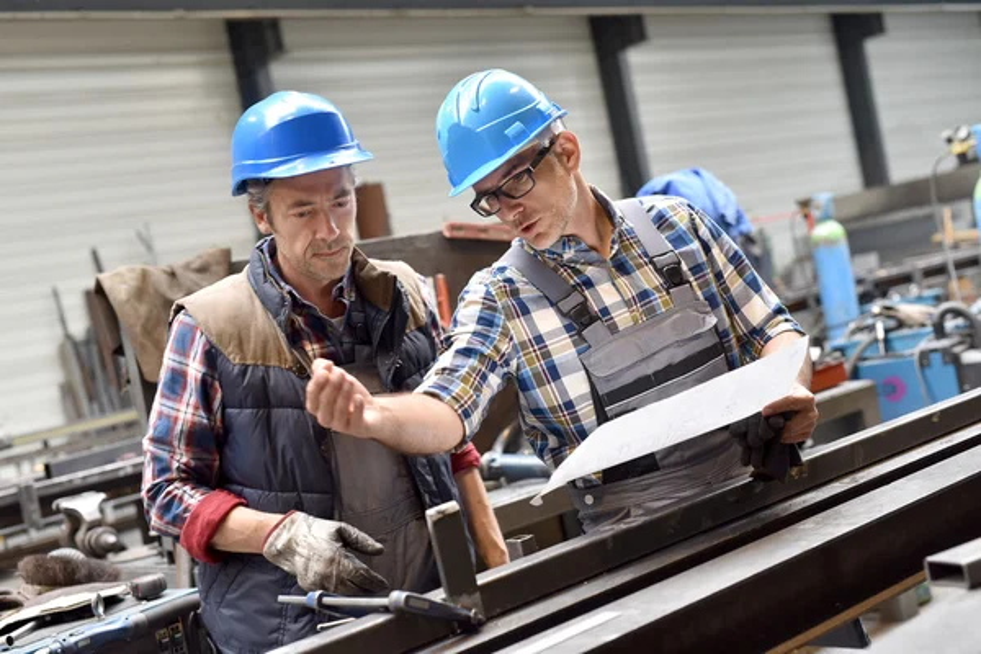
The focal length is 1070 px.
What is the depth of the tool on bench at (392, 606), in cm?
116.8
